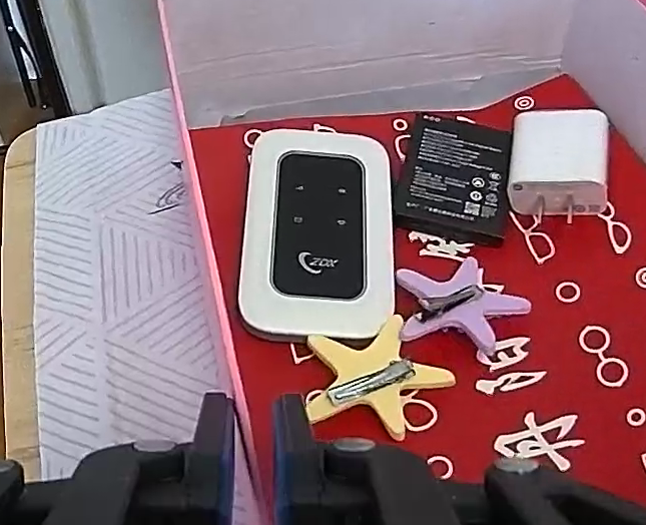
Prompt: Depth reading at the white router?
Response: The white router is at a depth of 0.288 m.

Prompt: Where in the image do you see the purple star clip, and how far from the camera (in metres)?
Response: [459, 301], 0.277 m

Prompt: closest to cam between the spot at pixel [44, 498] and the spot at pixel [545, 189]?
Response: When the spot at pixel [44, 498] and the spot at pixel [545, 189] are compared by distance to the camera, the closer is the spot at pixel [44, 498].

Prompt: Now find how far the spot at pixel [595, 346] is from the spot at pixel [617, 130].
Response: The distance from the spot at pixel [617, 130] to the spot at pixel [595, 346] is 0.119 m.

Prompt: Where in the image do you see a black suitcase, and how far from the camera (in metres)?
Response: I don't see a black suitcase.

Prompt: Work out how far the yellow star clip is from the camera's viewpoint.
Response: The z-distance from the camera to the yellow star clip is 0.253 m.

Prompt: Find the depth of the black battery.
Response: The picture puts the black battery at a depth of 0.315 m.

